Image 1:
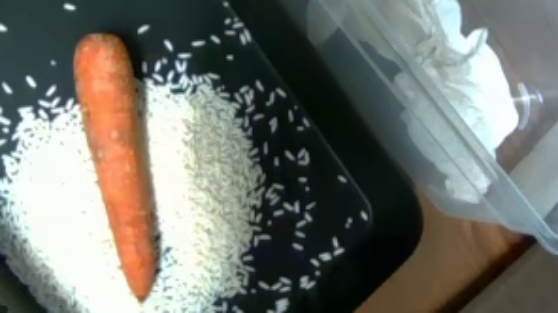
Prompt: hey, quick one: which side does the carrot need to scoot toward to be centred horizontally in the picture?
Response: right

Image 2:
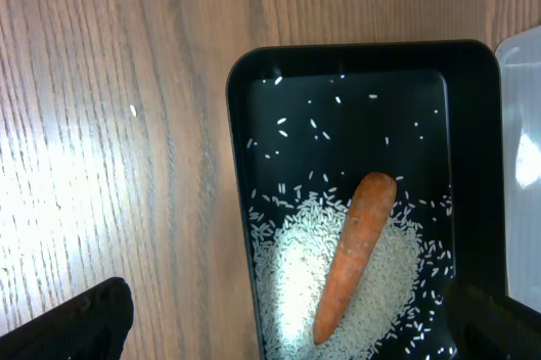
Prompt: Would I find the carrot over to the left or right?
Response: right

